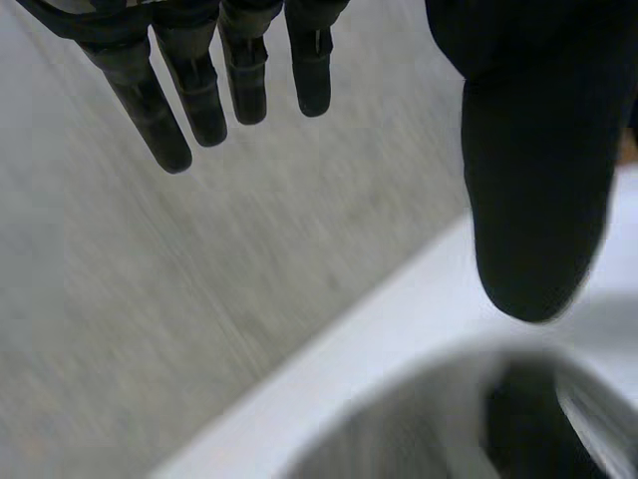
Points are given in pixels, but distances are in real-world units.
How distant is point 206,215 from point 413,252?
449 millimetres

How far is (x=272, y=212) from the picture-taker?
29.04 inches

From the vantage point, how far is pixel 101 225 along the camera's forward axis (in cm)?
61.4

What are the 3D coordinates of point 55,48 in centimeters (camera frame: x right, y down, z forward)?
(-42.1, -30.9, 61.6)

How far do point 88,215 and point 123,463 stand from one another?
1.266ft

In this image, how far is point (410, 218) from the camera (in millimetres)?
874

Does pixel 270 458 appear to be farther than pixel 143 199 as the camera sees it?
No

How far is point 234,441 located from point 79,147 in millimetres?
513

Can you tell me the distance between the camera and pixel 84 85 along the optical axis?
62.7 centimetres

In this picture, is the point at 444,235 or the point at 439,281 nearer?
the point at 439,281

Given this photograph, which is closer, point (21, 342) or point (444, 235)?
point (21, 342)

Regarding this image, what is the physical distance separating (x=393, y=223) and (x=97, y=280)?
22.53 inches

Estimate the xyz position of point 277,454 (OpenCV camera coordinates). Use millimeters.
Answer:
(-53, 264, 485)

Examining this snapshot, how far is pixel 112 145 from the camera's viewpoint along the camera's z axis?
24.96 inches

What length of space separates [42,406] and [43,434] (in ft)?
0.13

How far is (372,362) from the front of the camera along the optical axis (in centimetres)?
57.0

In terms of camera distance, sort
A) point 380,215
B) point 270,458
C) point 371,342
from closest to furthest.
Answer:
1. point 270,458
2. point 371,342
3. point 380,215

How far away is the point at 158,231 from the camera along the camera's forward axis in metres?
0.65

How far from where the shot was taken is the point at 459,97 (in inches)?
38.40

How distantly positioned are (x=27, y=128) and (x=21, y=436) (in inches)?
17.64

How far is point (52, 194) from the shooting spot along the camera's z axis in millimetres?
591

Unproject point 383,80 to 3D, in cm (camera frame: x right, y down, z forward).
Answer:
(14.3, -36.6, 87.8)

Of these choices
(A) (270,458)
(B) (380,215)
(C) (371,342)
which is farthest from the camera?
(B) (380,215)
